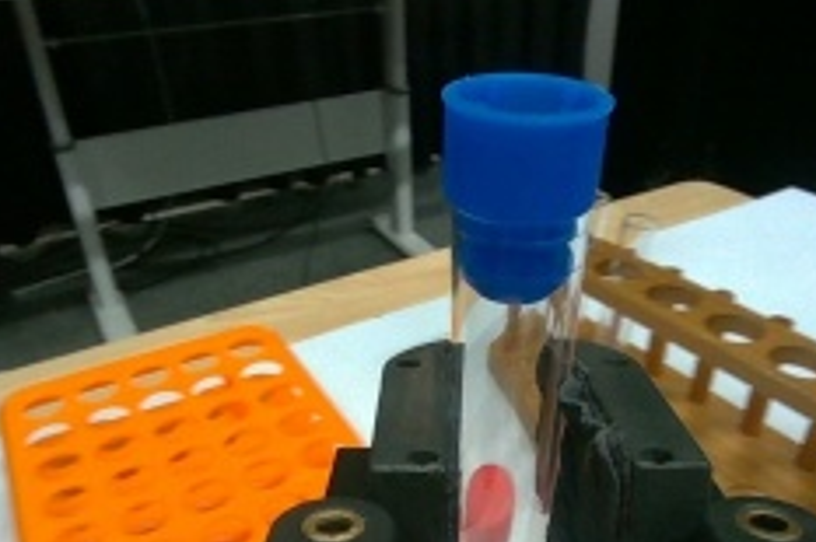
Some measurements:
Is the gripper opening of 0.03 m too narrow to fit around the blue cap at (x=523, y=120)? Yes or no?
No.
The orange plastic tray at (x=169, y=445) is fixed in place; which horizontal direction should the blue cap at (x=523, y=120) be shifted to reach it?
left
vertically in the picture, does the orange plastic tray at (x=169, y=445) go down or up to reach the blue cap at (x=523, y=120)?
up
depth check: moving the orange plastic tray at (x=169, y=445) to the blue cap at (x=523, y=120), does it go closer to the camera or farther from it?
closer
